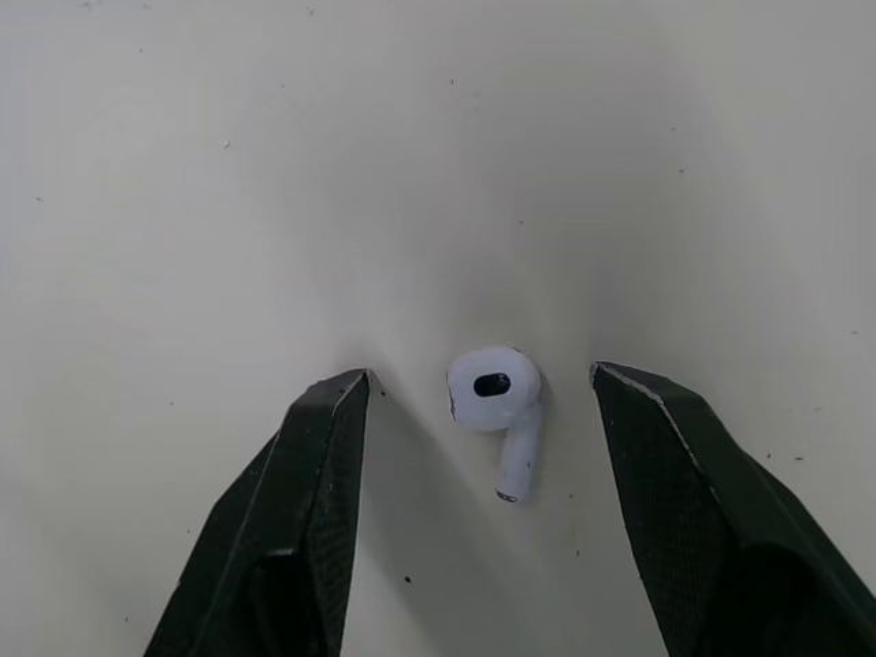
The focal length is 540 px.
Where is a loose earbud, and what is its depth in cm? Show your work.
Pixel: (492, 390)
Edges: (465, 426), (540, 422)
Apparent size = √((540 − 465)² + (426 − 422)²) = 75 px
Actual size ≈ 1.4 cm
Distance from the camera = focal length × actual size ÷ apparent size = 540 × 1.4 ÷ 75 = 10.1 cm
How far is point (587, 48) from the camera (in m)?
0.096
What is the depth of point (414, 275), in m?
0.101
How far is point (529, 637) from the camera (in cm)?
10.8
